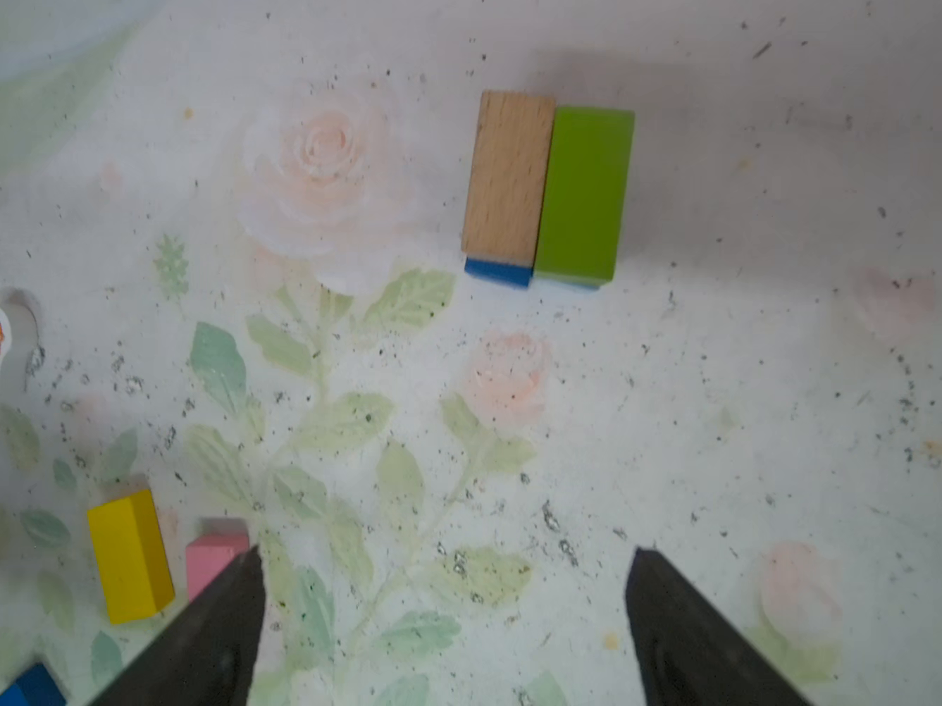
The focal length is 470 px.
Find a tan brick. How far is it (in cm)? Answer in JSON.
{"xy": [507, 175], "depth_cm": 18.4}
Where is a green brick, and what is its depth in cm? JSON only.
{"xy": [585, 190], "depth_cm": 18.0}
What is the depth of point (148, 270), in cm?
27.6
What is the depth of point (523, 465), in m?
0.239
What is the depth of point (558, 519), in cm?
23.5
